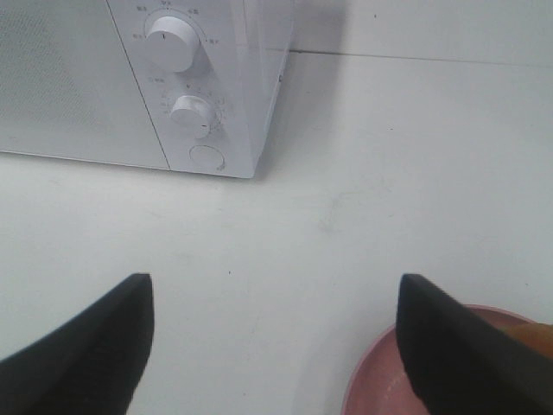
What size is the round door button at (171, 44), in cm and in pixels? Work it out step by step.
True size ~ 3.8 cm
Edges: (160, 67), (183, 21)
Apparent size = sqrt((183 - 160)**2 + (67 - 21)**2) = 51 px
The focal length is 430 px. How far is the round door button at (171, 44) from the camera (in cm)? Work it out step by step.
Depth = focal length * true size / apparent size = 430 * 3.8 / 51 = 32.0 cm
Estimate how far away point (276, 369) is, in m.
0.35
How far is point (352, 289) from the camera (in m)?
0.39
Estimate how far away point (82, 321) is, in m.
0.09
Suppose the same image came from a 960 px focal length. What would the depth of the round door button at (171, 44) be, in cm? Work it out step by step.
Depth = focal length * true size / apparent size = 960 * 3.8 / 51 = 71.5 cm
